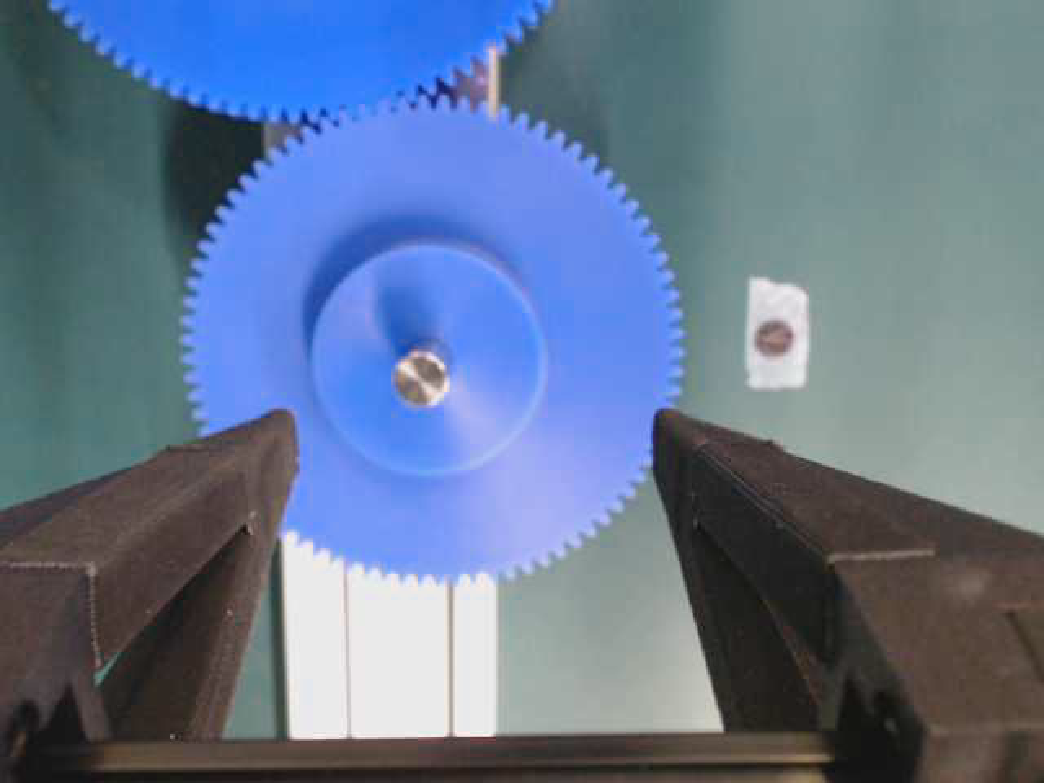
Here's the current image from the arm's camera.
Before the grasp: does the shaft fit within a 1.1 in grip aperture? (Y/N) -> Y
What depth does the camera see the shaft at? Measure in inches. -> 9.3 in
